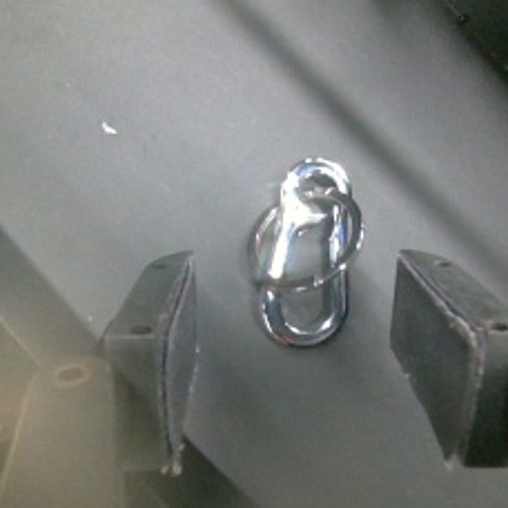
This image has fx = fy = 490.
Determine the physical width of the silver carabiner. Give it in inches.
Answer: 1.1 inches.
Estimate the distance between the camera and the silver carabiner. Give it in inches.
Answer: 5.2 inches.
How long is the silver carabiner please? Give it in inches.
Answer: 2.0 inches.
